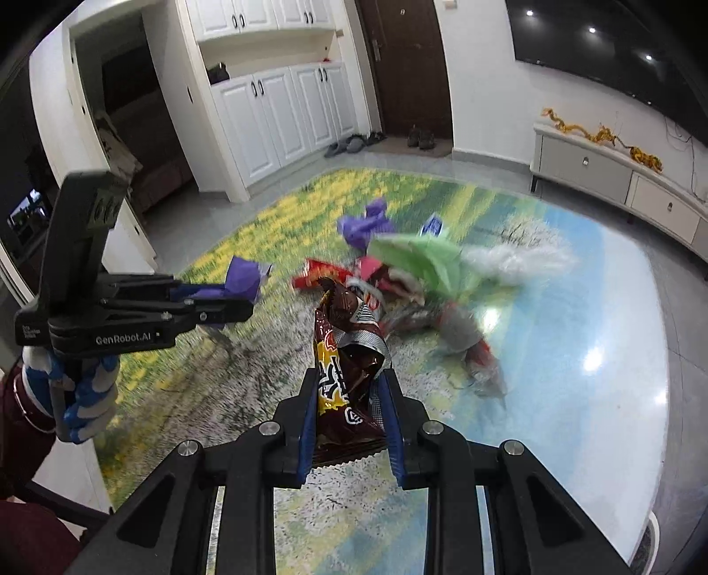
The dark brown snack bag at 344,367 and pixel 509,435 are 115 millimeters apart.
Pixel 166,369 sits 224 millimeters from the camera.
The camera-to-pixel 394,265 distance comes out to 205 millimeters.
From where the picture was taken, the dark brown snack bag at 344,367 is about 116 millimeters away.
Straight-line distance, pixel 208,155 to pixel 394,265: 2100 millimeters.
